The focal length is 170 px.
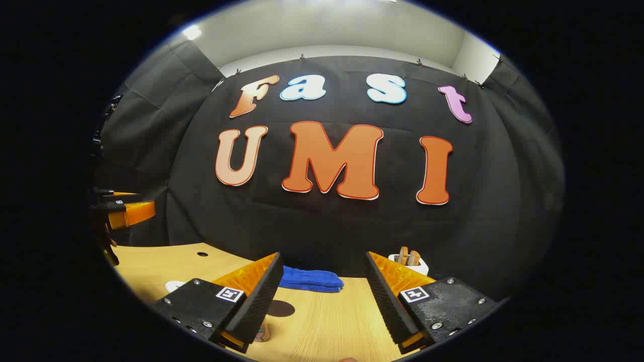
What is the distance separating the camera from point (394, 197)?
1.560 ft

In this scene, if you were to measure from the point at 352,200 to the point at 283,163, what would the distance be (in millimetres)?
286

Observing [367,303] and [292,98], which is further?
[292,98]

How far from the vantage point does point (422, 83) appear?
517 mm

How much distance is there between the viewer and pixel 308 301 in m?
0.333

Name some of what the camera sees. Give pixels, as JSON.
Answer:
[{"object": "dark coaster", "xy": [280, 308]}]

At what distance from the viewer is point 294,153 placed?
553 millimetres

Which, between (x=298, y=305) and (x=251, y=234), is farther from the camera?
(x=251, y=234)

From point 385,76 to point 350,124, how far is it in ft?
1.311

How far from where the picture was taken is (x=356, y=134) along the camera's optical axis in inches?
20.47

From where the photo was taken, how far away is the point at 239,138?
607 mm

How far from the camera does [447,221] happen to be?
42.3 cm

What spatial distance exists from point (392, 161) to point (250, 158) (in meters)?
0.527

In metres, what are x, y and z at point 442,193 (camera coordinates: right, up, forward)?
(0.405, -0.032, 0.435)

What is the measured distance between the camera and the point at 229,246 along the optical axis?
22.23 inches

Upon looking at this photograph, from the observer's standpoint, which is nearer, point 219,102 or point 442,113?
point 442,113

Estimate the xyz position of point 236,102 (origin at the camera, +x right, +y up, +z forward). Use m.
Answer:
(-0.455, 0.486, 0.638)

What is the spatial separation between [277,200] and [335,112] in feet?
1.412
